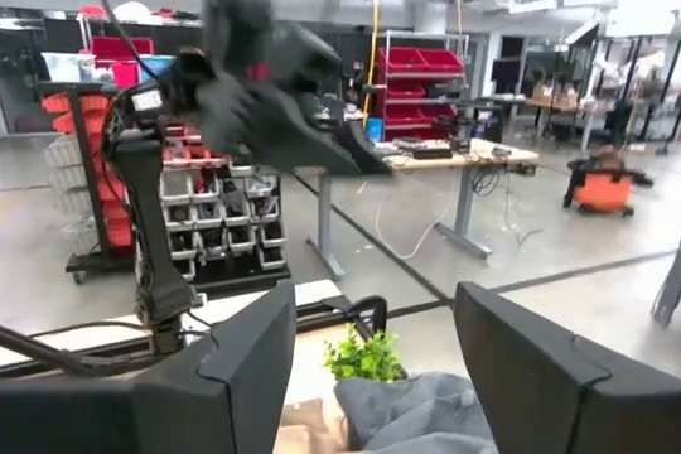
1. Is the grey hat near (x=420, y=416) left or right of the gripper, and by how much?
8.4 cm right
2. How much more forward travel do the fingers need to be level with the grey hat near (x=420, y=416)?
24.3 cm
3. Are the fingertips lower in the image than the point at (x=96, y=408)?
no
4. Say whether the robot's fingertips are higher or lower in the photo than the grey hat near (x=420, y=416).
higher
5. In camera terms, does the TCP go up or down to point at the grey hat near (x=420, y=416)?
down
